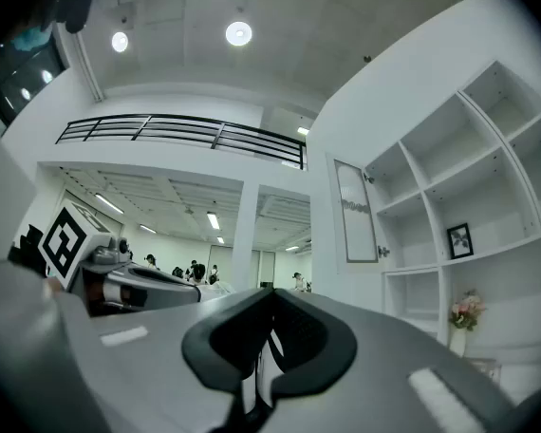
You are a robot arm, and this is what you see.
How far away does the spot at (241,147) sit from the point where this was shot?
roughly 7.2ft
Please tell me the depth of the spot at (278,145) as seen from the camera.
roughly 8.2ft
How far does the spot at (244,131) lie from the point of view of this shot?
roughly 7.8ft
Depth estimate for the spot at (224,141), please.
roughly 7.3ft
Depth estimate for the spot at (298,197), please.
roughly 6.9ft
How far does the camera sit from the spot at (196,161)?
roughly 5.8ft
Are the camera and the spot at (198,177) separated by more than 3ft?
yes
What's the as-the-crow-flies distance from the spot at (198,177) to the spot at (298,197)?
roughly 4.7ft
